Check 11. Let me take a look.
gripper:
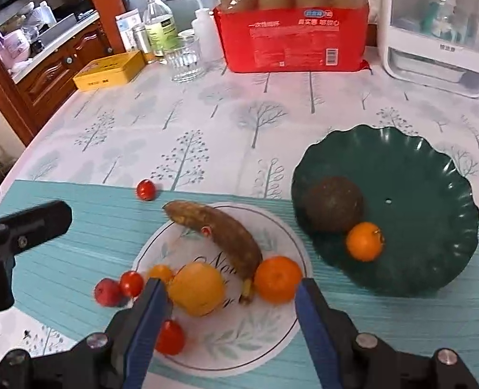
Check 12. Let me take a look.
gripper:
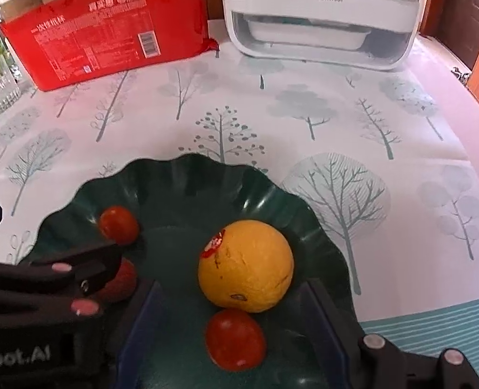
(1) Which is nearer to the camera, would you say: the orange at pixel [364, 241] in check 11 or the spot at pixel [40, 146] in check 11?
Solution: The orange at pixel [364, 241] in check 11.
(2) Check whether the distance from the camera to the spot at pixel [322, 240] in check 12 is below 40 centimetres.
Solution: Yes.
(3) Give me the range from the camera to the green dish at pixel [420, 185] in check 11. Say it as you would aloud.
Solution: Thirty-two centimetres.
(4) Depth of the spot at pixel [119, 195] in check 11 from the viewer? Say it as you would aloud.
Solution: Forty centimetres.
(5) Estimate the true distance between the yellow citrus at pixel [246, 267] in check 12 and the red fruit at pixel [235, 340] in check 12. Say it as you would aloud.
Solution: Four centimetres.
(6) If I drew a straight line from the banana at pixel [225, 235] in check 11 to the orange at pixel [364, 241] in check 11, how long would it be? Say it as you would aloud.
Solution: Fourteen centimetres.
